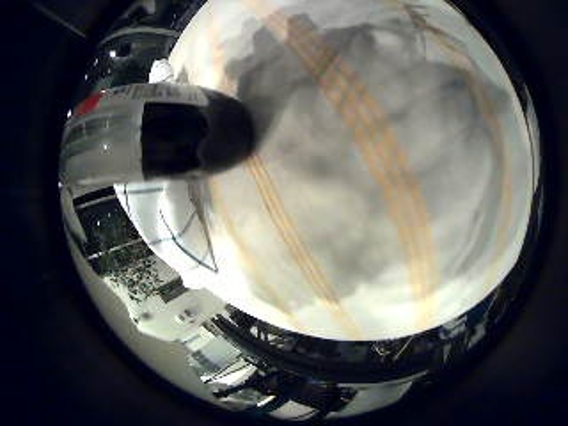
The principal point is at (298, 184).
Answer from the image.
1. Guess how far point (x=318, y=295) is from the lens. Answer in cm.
That's 7.5 cm.
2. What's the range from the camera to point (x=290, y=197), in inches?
Point (x=290, y=197) sits about 2.9 in away.
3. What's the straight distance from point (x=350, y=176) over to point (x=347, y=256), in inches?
Around 1.7 in.
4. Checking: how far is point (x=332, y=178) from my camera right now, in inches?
2.4 in or so.
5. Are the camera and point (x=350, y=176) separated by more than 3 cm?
yes
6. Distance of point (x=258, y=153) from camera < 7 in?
yes
